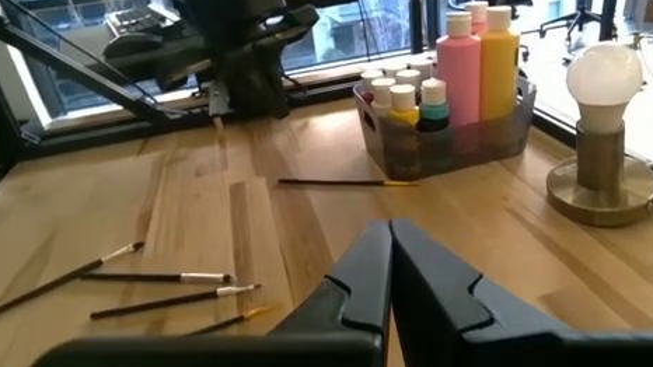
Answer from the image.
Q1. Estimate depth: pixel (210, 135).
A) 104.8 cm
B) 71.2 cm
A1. B) 71.2 cm

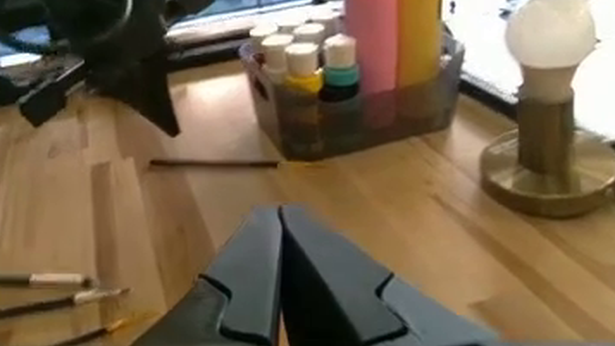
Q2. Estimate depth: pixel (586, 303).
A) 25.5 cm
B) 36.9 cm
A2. B) 36.9 cm

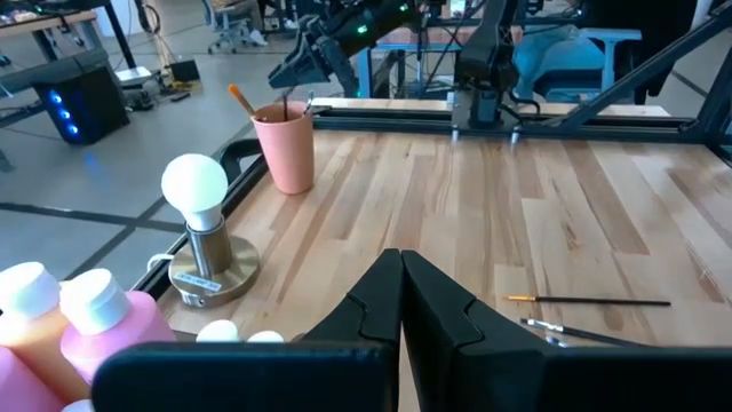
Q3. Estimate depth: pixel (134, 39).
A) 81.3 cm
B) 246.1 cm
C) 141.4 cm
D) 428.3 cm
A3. D) 428.3 cm

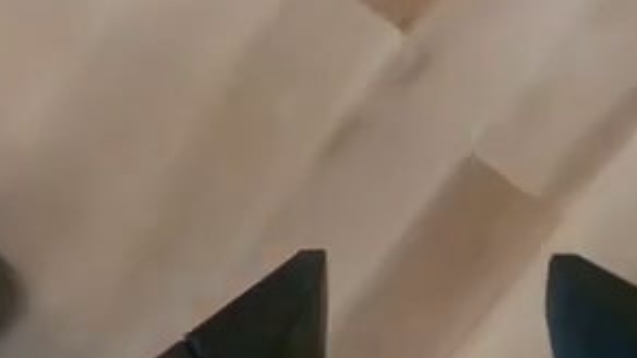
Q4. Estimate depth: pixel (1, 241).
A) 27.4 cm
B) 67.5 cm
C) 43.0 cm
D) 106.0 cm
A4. A) 27.4 cm

